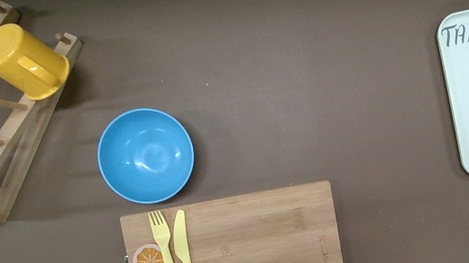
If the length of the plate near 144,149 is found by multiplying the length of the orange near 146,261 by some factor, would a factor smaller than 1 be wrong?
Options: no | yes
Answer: yes
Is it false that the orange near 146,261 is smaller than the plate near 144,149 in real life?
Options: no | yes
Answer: no
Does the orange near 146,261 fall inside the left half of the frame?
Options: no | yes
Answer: yes
